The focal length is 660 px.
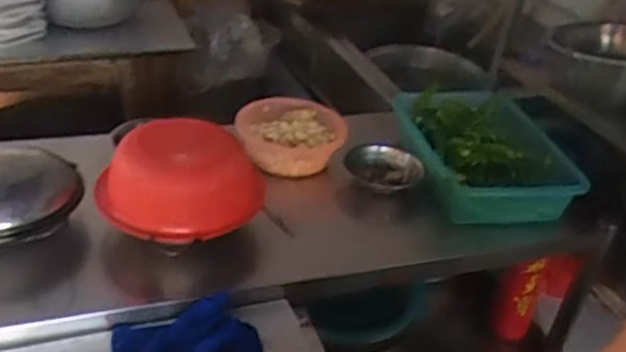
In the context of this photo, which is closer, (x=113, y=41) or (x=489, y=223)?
(x=489, y=223)

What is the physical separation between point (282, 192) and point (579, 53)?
1.823 ft

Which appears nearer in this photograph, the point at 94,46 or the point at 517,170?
the point at 517,170

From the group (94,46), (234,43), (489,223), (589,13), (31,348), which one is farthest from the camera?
(234,43)

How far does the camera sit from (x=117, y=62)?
1.663m

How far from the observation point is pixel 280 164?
3.630 feet

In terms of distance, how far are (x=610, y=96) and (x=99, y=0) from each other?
112.7 centimetres

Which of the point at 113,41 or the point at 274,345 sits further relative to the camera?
the point at 113,41

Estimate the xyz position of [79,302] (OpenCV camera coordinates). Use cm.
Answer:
(-34.3, 18.5, 96.2)

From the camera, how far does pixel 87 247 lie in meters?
0.926

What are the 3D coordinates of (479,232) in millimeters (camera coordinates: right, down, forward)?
(280, 94, 1115)

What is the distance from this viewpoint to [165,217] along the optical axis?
889 millimetres

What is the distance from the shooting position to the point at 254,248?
1.054 m

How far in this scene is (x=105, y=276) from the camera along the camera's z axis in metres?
0.961

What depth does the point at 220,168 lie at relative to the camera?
0.974 m

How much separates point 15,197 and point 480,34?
109.7 centimetres

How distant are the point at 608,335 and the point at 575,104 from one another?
1.917ft

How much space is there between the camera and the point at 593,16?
121.5cm

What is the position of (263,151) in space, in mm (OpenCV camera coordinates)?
(-83, -41, 1108)

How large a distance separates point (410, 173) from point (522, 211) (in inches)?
7.49

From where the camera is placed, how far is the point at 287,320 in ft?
3.027

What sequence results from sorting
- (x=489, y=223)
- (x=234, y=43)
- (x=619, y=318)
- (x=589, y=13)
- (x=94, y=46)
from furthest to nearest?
(x=234, y=43)
(x=94, y=46)
(x=619, y=318)
(x=589, y=13)
(x=489, y=223)

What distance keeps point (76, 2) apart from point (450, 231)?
101.6 centimetres
